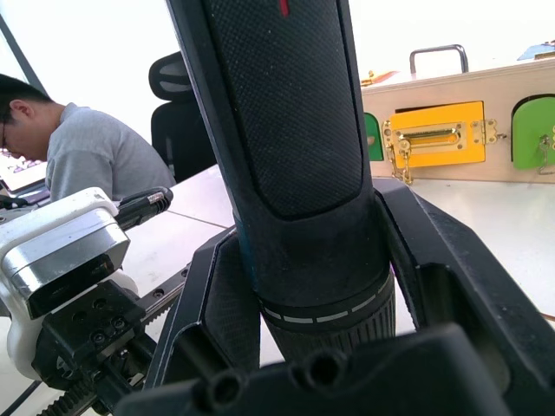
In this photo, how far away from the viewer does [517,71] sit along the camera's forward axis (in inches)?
11.86

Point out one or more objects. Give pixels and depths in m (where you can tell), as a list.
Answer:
- chair (182, 113)
- person (79, 160): 0.873 m

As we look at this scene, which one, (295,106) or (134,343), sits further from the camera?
(134,343)

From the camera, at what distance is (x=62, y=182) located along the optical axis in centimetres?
86.7

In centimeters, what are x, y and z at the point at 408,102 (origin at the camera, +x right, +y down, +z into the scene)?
(15.3, -12.0, 39.5)

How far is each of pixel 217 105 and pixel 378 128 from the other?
393 millimetres

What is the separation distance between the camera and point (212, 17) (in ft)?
0.195

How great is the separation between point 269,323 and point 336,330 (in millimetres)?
18

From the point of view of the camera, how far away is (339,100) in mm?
68

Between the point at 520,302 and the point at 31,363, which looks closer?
the point at 520,302

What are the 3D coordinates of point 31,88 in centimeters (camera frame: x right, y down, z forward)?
(-69.5, -32.9, 94.7)

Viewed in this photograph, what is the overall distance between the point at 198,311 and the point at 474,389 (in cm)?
4.8

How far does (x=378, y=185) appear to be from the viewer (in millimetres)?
89

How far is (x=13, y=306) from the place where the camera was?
0.123 meters

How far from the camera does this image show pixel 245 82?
63 millimetres

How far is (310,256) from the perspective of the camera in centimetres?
7.5

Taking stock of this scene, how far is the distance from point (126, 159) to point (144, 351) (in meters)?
0.890
